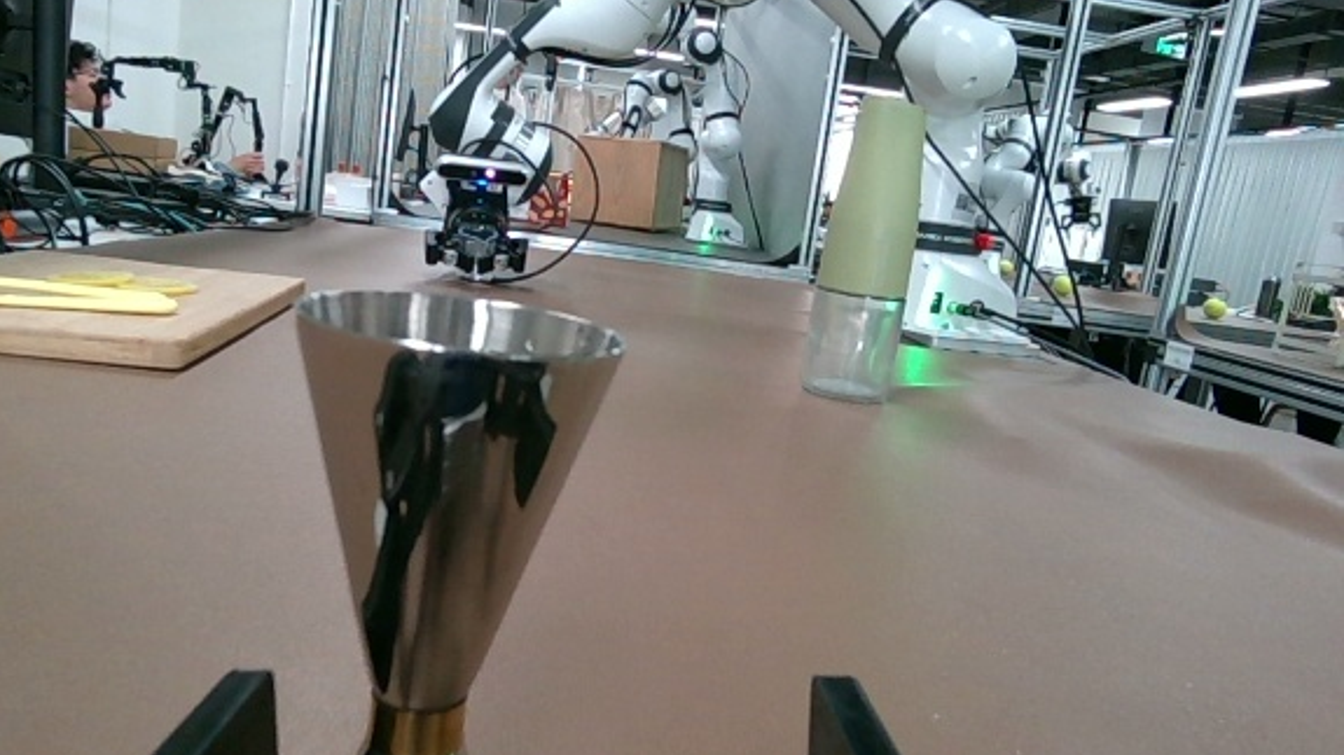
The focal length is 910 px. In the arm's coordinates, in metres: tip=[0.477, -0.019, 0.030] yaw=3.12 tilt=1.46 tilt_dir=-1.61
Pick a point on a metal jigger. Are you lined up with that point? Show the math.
Metal jigger: pixel (459, 403)
Going straight down, the gripper lands at: (546, 691)
Error right in the picture ≈ -0.016 m
Error up in the picture ≈ -0.034 m (measured in the arm's xy plane; from this camera angle, the point appears above the landing spot)
Picture right, in the arm's axes = (cos(yaw), sin(yaw)) = (cos(3.12), sin(3.12)) = (-1.000, 0.022)
Picture up, in the arm's axes = (-sin(yaw), cos(yaw)) = (-0.022, -1.000)
Move = error right × picture right + error up × picture up = -0.016 × (-1.000, 0.022) + (-0.034) × (-0.022, -1.000) = (0.017, 0.034) m
Target = tip + move = (0.477, -0.019) + (0.017, 0.034) = (0.494, 0.015) m
Distance to move = √(0.017² + 0.034²) = 0.038 m
Lined up (within 0.02 m)? 0.038 ≥ 0.02, so no
